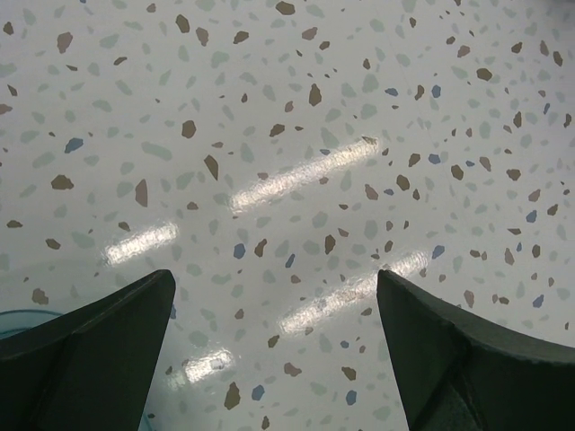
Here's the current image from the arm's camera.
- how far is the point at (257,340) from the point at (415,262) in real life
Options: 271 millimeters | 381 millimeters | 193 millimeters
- 193 millimeters
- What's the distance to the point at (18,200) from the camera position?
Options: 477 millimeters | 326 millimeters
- 326 millimeters
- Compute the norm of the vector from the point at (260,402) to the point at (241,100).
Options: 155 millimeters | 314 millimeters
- 314 millimeters
